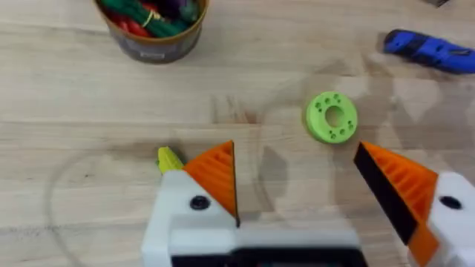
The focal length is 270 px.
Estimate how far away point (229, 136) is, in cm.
42.4
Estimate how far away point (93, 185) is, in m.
0.373
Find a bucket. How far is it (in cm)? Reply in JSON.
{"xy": [152, 30], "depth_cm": 34.8}
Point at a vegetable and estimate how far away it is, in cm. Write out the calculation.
Pixel: (170, 159)
Endpoints: (157, 162), (178, 156)
Size in pixels = √((178 − 157)² + (162 − 156)²) = 22 px
True size ≈ 3.0 cm
Distance = focal length × true size / size in pixels = 270 × 3.0 / 22 = 36.8 cm
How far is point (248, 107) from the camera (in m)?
0.437
